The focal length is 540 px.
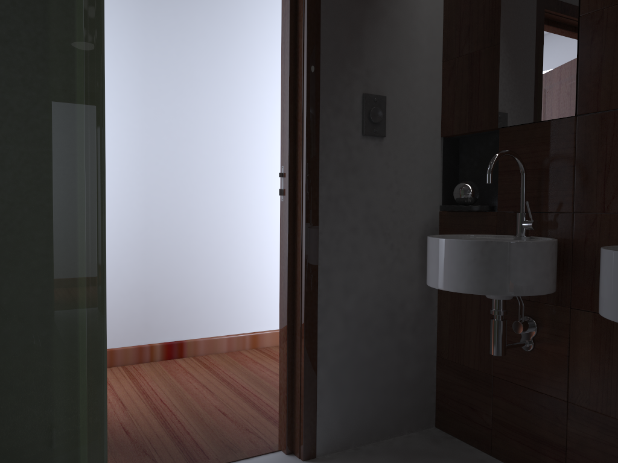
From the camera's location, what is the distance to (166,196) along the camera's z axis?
3314 millimetres

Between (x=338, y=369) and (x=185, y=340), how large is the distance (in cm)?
159

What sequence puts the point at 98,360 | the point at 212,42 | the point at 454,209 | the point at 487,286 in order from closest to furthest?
the point at 98,360 → the point at 487,286 → the point at 454,209 → the point at 212,42

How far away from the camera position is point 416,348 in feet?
7.50

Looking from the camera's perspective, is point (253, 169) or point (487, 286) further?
point (253, 169)

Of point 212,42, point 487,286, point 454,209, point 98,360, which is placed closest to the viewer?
point 98,360

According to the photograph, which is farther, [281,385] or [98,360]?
[281,385]

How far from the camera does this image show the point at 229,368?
10.4 feet

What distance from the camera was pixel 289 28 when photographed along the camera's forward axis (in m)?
2.01

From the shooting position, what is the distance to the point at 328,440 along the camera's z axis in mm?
2082

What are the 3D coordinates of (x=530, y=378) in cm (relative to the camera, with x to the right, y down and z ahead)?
(80, 53, 192)

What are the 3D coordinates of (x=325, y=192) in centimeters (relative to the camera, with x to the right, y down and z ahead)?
(6, -15, 203)

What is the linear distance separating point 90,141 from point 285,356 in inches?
53.2

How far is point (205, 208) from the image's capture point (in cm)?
344

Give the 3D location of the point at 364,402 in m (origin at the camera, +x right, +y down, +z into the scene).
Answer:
(0.22, 0.69, 2.16)

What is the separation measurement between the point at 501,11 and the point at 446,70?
0.33 metres

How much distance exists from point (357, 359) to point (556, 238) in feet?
2.85

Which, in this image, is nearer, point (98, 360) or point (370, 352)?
point (98, 360)

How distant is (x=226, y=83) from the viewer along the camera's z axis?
11.4ft

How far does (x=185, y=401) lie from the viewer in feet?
8.65

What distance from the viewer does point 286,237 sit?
206 centimetres

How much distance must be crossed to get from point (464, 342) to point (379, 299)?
393mm

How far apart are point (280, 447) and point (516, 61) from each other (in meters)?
1.72
